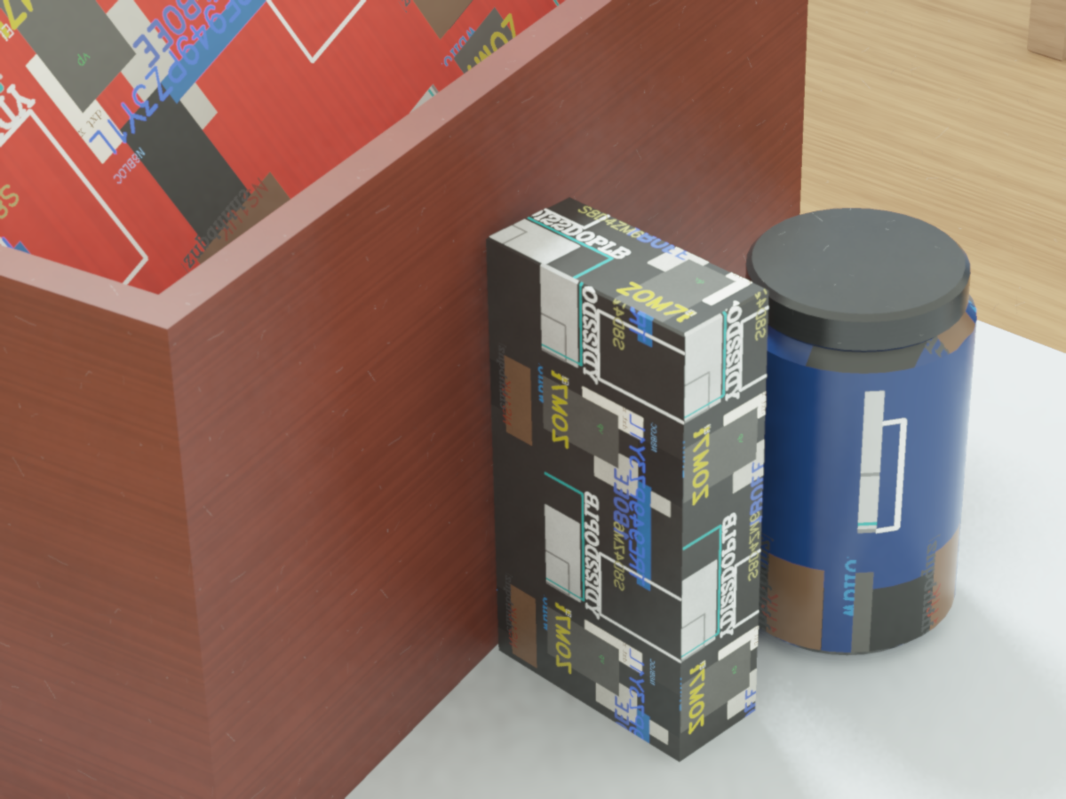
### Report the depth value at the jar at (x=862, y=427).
94.6 cm from the camera.

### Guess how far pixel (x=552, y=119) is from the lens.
94.2 cm, roughly.

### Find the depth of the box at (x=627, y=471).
Roughly 91.3 cm from the viewpoint.

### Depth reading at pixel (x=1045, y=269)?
About 263.2 cm.

